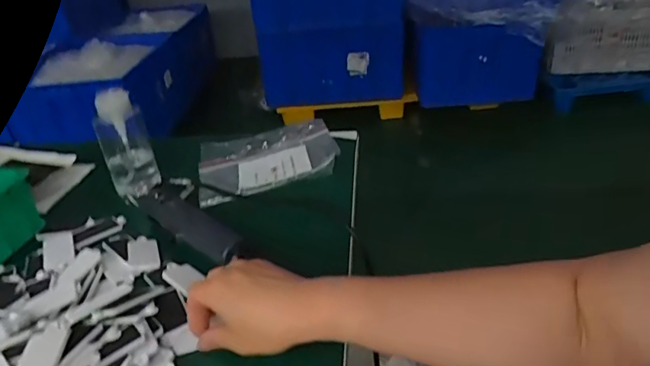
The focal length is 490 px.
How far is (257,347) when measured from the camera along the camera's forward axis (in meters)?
0.38

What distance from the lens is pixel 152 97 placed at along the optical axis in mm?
1870

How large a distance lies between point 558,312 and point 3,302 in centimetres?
49.7

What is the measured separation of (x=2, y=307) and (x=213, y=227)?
0.21 metres

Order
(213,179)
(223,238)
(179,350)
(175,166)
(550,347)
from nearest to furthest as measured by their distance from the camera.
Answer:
1. (550,347)
2. (179,350)
3. (223,238)
4. (213,179)
5. (175,166)

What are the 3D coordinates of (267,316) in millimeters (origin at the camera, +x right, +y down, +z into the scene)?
(-44, 103, 377)

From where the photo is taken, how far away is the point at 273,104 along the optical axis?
236.2 cm

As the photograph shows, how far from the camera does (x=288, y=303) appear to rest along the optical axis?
37.8 cm

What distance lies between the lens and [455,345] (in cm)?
36.9

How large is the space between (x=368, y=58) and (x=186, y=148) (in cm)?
150.7

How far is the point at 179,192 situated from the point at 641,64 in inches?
101.01

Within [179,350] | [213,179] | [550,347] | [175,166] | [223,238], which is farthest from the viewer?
[175,166]

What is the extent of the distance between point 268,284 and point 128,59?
1.70m

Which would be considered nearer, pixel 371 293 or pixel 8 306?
pixel 371 293

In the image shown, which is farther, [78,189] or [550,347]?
[78,189]

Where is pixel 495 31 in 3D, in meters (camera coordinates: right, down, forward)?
(0.659, -0.585, 1.892)

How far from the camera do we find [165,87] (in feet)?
7.02

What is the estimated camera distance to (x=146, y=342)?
411 mm

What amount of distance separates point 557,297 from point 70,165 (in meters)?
0.66

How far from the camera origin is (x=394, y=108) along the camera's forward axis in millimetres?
2275

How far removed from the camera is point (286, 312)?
37.6cm

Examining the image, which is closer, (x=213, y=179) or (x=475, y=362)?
(x=475, y=362)

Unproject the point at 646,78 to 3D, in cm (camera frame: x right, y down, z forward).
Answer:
(157.2, -51.3, 239.2)
